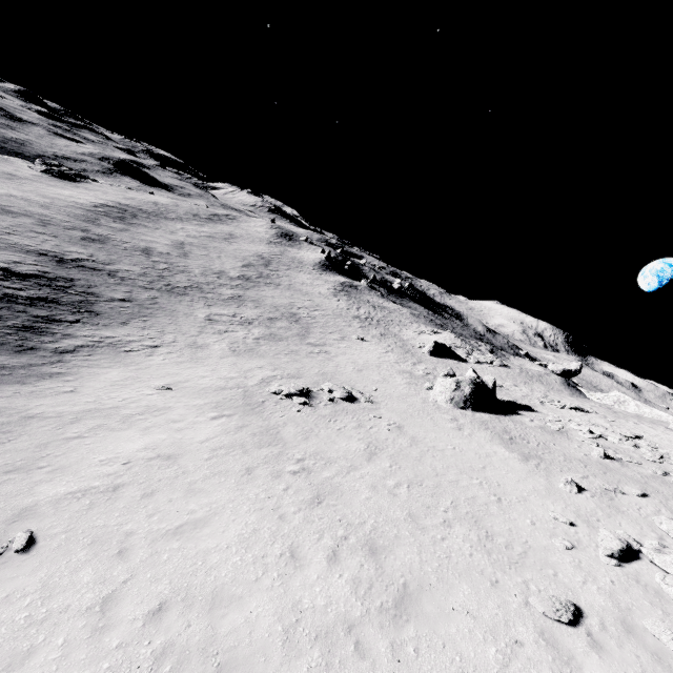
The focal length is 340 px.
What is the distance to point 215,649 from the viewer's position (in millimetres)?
6562

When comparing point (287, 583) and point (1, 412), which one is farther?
point (1, 412)

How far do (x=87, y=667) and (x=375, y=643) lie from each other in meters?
5.39

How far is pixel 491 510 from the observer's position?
480 inches

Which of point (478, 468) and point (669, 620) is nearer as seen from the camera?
point (669, 620)

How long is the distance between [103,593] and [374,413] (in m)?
15.4

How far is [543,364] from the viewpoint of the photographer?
5678 cm

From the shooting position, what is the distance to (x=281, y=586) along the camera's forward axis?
318 inches

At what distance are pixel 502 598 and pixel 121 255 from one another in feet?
177

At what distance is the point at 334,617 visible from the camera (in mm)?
7449

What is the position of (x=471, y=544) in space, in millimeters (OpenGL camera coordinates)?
(4141, -6365, -10312)

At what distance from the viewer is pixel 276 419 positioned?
17766 millimetres

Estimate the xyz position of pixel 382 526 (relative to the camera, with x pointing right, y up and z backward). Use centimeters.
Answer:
(143, -595, -1055)

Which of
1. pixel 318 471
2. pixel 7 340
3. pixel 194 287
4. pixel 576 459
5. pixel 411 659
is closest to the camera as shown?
pixel 411 659

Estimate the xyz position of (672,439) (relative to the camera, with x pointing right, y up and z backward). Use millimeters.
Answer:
(24493, -7474, -24531)

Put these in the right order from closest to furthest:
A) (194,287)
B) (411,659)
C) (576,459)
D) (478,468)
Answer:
(411,659)
(478,468)
(576,459)
(194,287)

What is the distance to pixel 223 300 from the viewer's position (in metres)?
46.3

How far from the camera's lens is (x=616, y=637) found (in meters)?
7.73

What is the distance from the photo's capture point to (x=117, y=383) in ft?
61.0

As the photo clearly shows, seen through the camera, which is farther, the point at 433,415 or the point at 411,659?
the point at 433,415

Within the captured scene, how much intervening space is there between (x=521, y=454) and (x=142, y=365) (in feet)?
76.0

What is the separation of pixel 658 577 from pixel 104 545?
1505 centimetres

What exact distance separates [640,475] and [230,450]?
63.6ft
